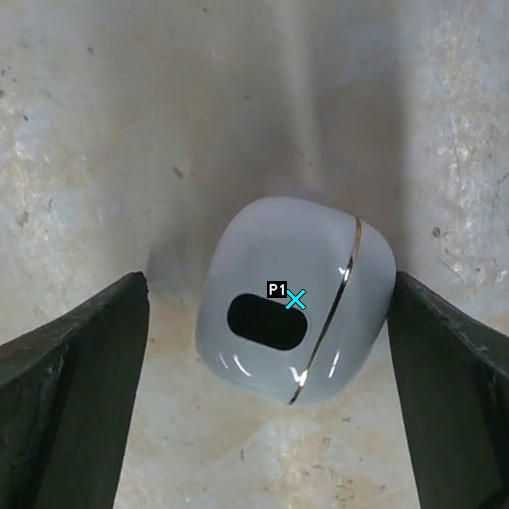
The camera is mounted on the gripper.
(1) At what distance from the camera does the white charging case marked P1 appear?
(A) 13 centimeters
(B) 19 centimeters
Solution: A
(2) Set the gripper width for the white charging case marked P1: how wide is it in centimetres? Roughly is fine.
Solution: 4 centimeters
